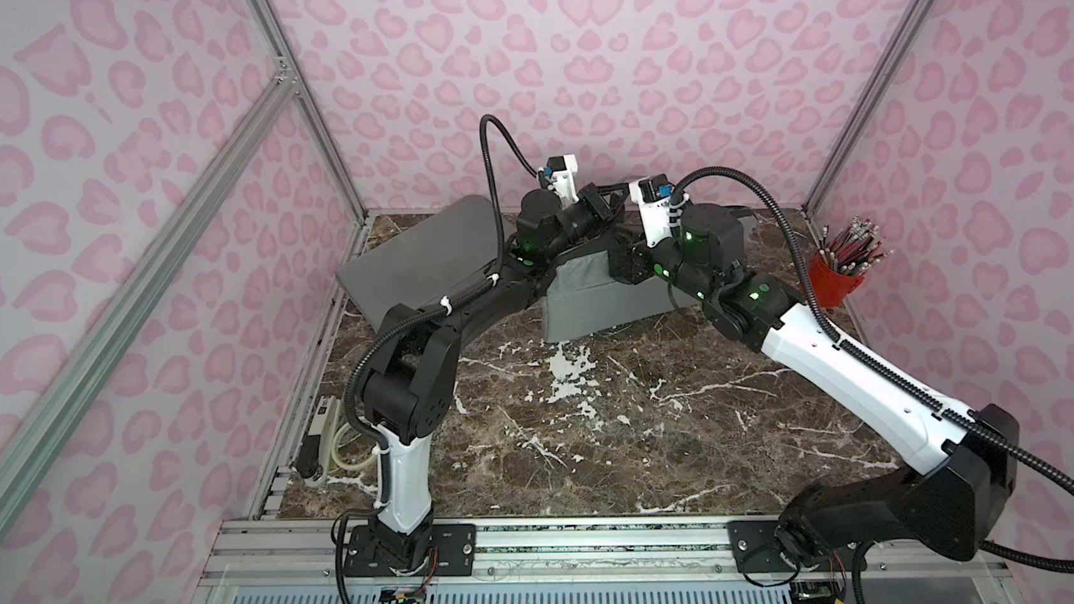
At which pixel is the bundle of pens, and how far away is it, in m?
(858, 233), 0.934 m
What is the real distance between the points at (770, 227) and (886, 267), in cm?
26.8
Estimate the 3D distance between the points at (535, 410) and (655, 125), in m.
0.675
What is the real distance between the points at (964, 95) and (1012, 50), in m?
0.097
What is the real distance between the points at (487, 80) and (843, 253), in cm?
82.2
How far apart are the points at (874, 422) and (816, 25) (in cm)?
77.9
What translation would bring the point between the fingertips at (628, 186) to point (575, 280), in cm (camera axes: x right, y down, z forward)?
-9.3, 16.1, -4.4
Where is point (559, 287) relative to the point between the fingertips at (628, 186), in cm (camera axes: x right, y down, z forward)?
-12.0, 17.3, -3.8
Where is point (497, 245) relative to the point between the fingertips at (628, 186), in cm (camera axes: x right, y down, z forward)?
-21.0, 10.4, -13.4
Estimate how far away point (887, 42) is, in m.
0.934
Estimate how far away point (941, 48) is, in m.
0.852
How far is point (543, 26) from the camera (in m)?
0.927
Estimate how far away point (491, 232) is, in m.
0.698
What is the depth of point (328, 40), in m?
0.932
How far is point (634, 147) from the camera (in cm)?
113.9
